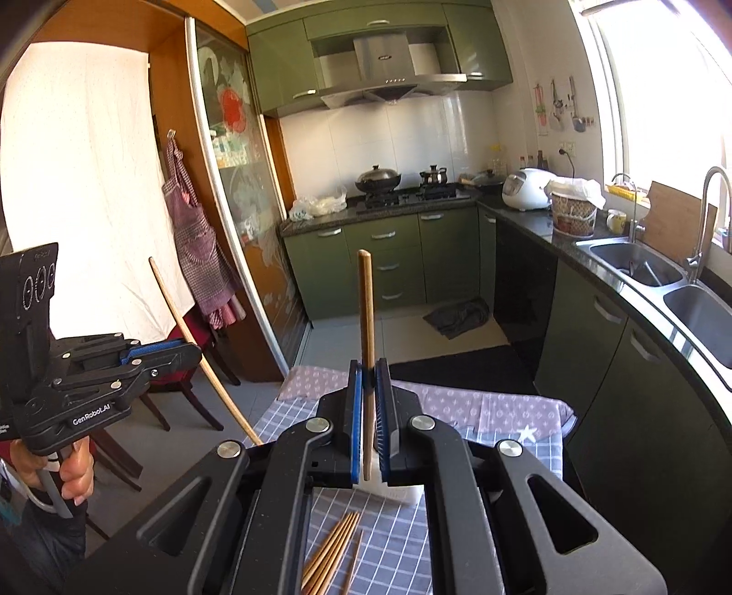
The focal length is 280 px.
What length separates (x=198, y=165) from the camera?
1019mm

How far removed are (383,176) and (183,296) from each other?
54.76 inches

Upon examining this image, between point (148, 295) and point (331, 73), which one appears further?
point (331, 73)

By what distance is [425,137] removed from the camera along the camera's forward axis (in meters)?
1.870

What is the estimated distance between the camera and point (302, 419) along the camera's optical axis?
1.760 ft

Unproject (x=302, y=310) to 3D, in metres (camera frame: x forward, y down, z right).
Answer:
(2.053, 0.059, -0.449)

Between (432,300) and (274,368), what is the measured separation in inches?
46.12

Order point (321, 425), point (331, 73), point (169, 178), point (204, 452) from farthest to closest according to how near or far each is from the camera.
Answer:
point (331, 73)
point (204, 452)
point (169, 178)
point (321, 425)

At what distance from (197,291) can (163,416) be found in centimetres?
94.2

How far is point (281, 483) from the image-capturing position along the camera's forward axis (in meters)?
0.055

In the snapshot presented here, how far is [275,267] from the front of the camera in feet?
5.484

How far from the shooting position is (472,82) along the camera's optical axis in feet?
4.512

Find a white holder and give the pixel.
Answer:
[394, 490]

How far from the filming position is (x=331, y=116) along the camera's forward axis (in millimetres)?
1806

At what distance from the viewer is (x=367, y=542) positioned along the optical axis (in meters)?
0.298

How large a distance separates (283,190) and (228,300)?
3.180ft

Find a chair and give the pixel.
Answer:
(183, 389)

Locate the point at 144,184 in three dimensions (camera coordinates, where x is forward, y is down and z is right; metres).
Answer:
(0.897, -0.525, -0.980)

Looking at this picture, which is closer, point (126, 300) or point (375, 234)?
point (126, 300)
